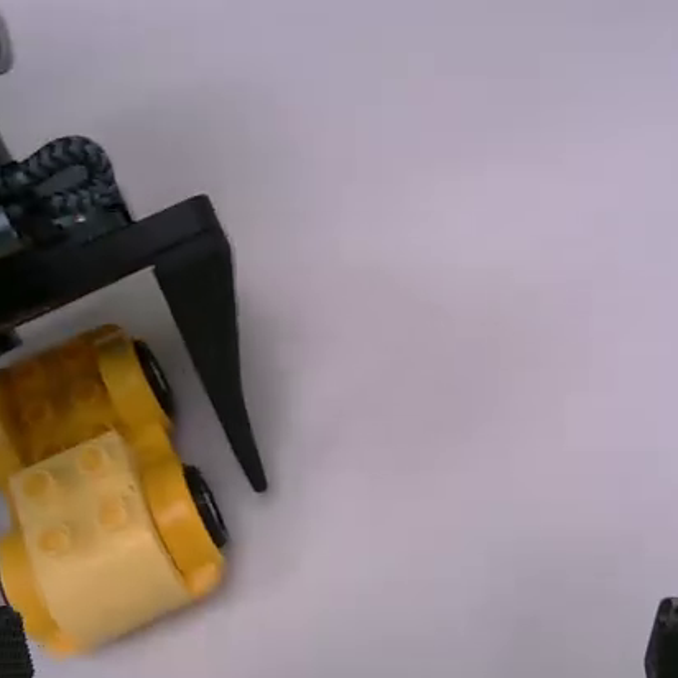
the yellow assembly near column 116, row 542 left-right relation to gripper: Left.
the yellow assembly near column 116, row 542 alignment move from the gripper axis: 57 mm left, then 33 mm down.
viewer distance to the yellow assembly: 167 mm.
